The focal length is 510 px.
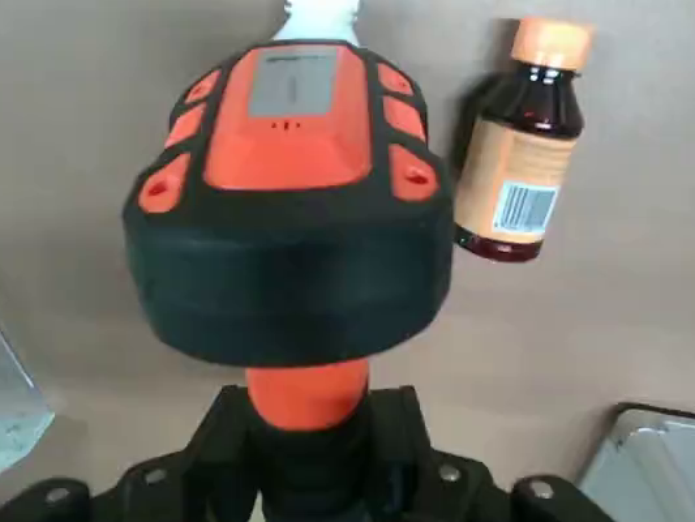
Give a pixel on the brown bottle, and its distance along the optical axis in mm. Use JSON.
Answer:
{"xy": [519, 163], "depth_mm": 204}

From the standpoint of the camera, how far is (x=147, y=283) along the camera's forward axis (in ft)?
0.263

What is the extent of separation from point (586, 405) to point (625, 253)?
0.108m

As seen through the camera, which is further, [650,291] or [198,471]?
[650,291]

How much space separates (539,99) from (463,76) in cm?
4.2

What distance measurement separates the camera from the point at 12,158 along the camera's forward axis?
25.8 centimetres

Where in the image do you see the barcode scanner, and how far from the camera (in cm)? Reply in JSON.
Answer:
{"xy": [288, 196], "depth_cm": 8.0}

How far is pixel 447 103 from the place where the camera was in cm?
23.4

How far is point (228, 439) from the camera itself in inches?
4.58

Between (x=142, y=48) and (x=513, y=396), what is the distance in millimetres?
283

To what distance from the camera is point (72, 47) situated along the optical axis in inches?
9.07

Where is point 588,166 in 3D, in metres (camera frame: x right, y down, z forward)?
(0.118, -0.046, 0.244)

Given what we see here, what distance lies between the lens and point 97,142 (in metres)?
0.252

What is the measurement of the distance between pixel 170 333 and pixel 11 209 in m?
0.248

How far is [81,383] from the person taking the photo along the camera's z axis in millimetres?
332

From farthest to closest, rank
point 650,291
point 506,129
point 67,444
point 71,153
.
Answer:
1. point 67,444
2. point 650,291
3. point 71,153
4. point 506,129

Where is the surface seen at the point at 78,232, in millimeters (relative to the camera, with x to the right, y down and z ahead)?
(-148, -16, 278)

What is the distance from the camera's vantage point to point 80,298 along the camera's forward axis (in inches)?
11.77

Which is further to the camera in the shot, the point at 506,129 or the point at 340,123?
the point at 506,129
